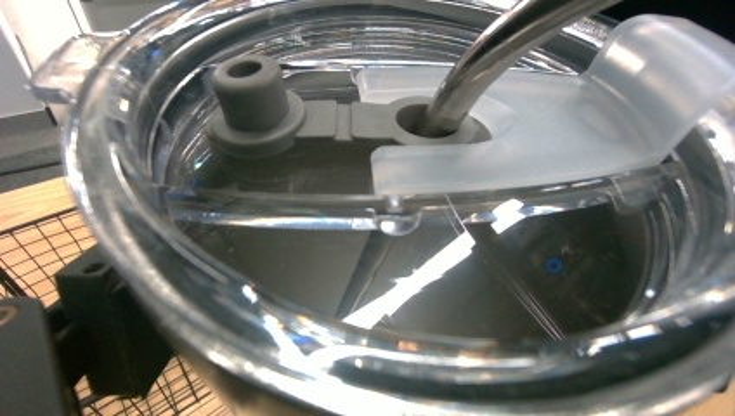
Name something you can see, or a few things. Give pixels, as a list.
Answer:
- grey rubber stopper [255,104]
- clear lid [408,260]
- metal straw [484,59]

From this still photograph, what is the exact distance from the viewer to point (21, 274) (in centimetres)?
30.2

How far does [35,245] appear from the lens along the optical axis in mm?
324
